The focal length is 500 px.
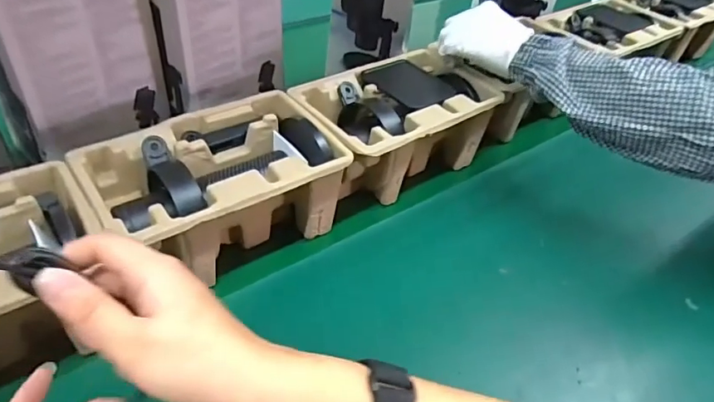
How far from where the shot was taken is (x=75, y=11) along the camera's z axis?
47.1 centimetres

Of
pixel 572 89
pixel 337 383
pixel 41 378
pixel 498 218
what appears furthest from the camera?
pixel 498 218

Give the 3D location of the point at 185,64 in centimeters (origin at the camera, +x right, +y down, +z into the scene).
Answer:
(-18.8, -14.9, 54.6)

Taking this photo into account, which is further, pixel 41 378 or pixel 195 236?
pixel 195 236

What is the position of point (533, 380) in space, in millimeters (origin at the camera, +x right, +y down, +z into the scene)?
(157, 160, 443)

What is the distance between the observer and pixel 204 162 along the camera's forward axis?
0.49 metres

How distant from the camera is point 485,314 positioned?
1.586 ft

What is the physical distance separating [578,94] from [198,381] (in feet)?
1.52

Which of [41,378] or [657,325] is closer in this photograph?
[41,378]

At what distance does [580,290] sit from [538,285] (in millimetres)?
45

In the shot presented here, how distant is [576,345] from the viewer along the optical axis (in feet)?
1.53

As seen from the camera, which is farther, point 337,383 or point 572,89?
point 572,89

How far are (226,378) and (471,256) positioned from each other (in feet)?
1.15

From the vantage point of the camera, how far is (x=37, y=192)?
1.398 feet

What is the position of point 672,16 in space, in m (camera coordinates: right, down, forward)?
(0.557, -0.326, 0.880)

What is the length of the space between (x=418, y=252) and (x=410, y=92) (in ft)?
0.72

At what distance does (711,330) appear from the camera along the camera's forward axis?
47.8 cm

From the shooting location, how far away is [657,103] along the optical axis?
48.8cm

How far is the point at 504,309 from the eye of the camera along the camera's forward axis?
487 mm

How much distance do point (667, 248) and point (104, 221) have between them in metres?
0.58

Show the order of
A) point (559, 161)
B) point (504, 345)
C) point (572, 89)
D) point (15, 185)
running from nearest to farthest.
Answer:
point (15, 185), point (504, 345), point (572, 89), point (559, 161)

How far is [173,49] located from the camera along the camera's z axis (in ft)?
1.78

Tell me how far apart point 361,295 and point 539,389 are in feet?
0.58
